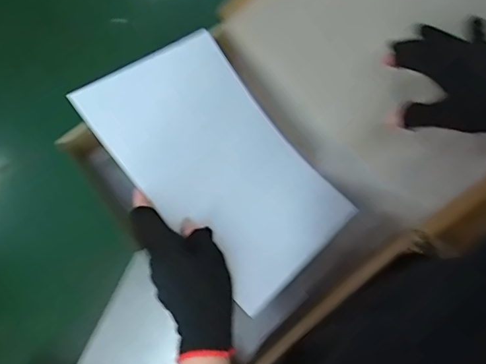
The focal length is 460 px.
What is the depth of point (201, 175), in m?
0.49
